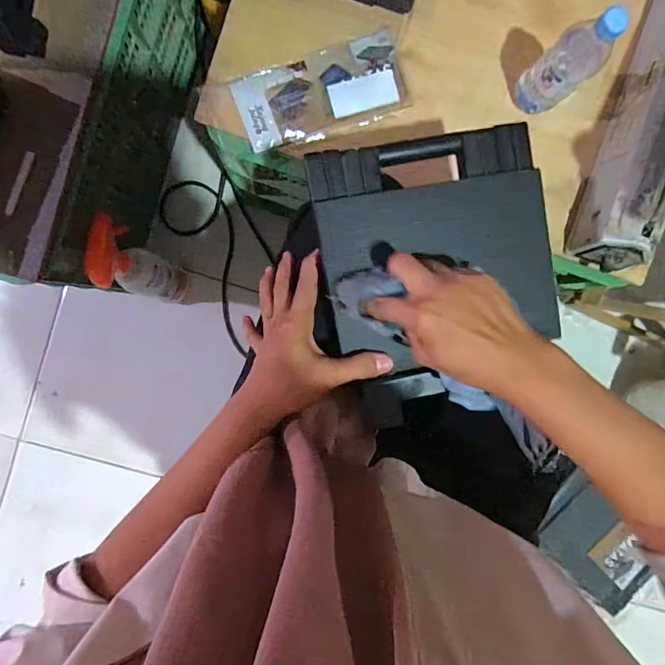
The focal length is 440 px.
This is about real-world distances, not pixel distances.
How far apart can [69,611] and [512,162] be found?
19.14 inches

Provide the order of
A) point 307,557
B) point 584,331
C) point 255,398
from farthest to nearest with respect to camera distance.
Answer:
point 584,331 → point 255,398 → point 307,557

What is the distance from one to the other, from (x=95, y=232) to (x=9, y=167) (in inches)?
4.31

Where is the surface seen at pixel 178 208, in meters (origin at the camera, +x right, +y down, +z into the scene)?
(-0.290, -0.234, 0.824)

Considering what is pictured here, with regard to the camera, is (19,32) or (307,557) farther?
(19,32)

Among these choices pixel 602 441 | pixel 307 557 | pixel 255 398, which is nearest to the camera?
pixel 307 557

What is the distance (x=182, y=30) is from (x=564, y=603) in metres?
0.867

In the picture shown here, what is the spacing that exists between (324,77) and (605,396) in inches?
17.95

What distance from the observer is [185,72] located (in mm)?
758

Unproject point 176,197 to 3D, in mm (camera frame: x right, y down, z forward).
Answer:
(-293, -253, 819)

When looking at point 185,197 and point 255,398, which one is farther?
point 185,197

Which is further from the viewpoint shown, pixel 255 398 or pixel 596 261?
pixel 596 261

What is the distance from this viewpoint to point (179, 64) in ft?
2.409

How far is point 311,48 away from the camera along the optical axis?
518 mm

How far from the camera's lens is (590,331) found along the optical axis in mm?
921

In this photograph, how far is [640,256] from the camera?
49.8cm

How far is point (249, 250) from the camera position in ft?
2.747

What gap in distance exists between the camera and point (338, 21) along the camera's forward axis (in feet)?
1.715

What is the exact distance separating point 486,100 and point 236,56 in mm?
302

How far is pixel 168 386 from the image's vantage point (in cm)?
90.0

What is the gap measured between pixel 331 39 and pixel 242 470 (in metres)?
0.500

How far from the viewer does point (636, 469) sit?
273mm

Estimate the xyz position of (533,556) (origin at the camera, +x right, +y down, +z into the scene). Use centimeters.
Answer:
(13.1, 14.6, 28.4)
